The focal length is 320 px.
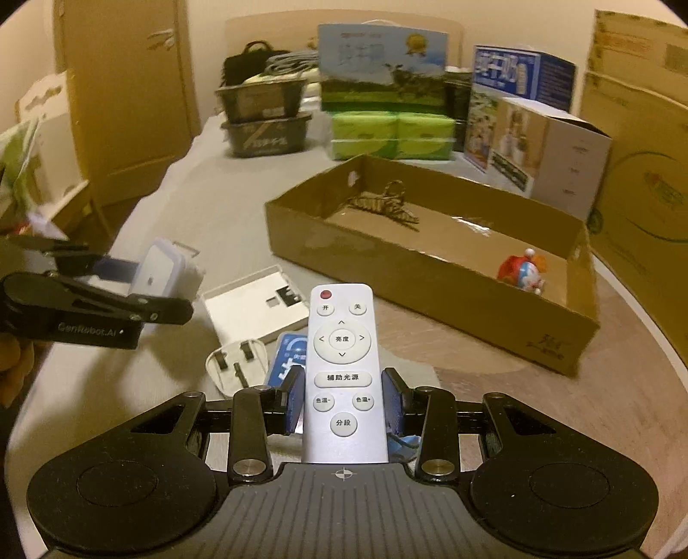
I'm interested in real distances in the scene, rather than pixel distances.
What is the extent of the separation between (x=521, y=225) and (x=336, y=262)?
26.3 cm

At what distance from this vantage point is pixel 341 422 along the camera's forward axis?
127 mm

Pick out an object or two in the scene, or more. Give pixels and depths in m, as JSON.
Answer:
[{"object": "white three-pin plug", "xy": [234, 366], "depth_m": 0.206}, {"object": "white flat plate", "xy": [254, 308], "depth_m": 0.298}, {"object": "open shallow cardboard box", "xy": [452, 296], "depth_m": 0.257}, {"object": "white remote control", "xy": [342, 357], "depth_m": 0.147}]

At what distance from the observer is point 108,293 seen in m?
0.143

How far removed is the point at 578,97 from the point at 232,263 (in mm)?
636

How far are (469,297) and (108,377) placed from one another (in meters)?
0.327

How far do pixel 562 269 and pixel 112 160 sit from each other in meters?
2.215

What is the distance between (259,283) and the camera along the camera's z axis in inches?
12.75

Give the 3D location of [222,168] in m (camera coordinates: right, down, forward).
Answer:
(-0.253, -0.269, 0.598)

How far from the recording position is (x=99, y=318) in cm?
12.3

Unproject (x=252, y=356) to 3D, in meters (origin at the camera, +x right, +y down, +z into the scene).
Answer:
(-0.069, 0.044, 0.233)

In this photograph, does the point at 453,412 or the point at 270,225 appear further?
the point at 270,225

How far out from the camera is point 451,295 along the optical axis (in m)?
0.256

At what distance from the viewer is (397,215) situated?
1.388ft

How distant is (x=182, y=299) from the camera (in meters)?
0.203

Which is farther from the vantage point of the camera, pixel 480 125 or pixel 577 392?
pixel 480 125

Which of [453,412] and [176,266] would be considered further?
[176,266]

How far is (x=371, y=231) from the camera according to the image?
40.0 centimetres
